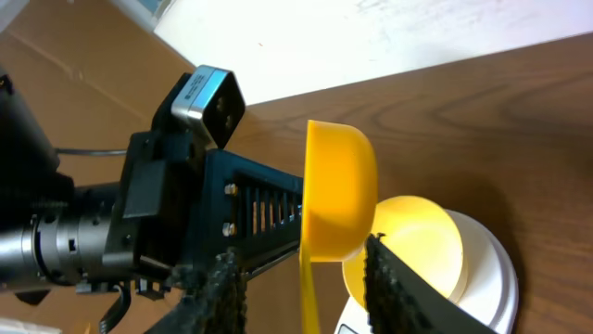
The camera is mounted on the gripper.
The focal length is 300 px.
### For this image, determine the depth of the point at x=390, y=289.
about 7.1 cm

### What distance is the point at x=150, y=15 from the camera at?
about 84.5 cm

### Let me know the depth of the point at x=584, y=96.
about 31.7 cm

### Which is nearer in depth, the point at x=392, y=151 or the point at x=381, y=73?
the point at x=392, y=151

### Compared with the point at x=87, y=183, is the point at x=307, y=211 farther from the camera? Return a boolean.
false

